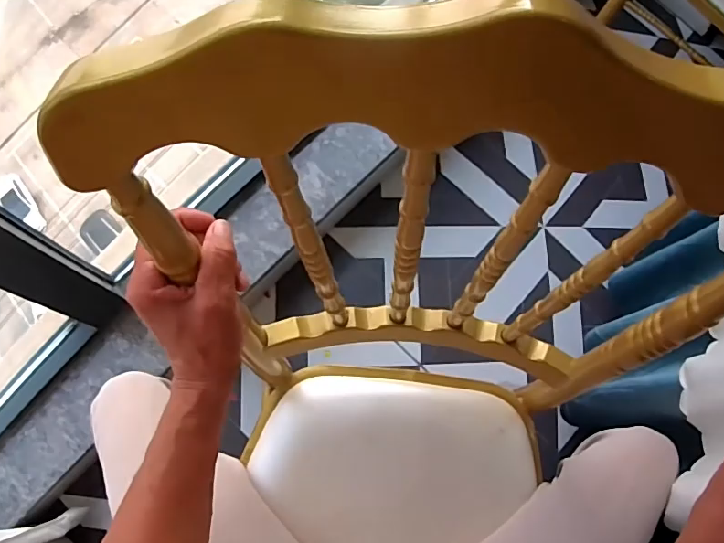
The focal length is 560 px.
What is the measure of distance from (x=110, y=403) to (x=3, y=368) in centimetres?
43.8

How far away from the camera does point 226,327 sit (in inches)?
13.92

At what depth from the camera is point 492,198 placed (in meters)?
1.159

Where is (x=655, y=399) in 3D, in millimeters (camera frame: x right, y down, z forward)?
(401, 169, 671)

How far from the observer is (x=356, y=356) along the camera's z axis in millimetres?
1110

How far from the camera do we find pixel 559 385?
1.777 ft

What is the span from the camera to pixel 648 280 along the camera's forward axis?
891 millimetres

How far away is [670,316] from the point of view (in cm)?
37.4

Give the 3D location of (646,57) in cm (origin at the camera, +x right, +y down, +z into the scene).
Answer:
(12.5, -9.3, 20.9)

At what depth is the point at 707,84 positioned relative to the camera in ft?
0.691

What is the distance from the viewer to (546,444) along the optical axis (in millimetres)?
1017

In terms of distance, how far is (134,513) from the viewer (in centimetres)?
34.3

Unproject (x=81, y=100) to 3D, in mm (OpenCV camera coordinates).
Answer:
(-114, -71, 202)
